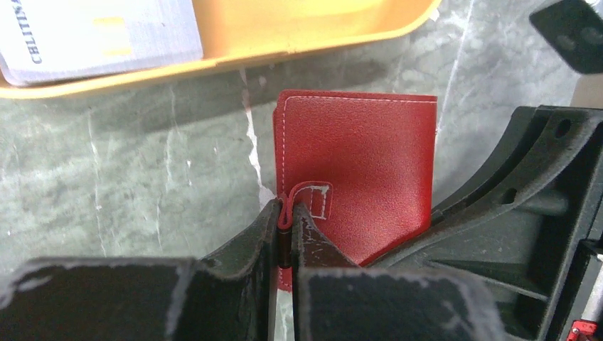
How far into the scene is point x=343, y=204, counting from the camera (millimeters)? 151
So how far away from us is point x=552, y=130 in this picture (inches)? 4.9
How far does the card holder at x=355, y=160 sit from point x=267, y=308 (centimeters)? 8.0
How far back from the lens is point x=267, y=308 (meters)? 0.091
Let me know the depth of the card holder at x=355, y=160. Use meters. 0.145
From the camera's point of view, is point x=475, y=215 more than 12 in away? No
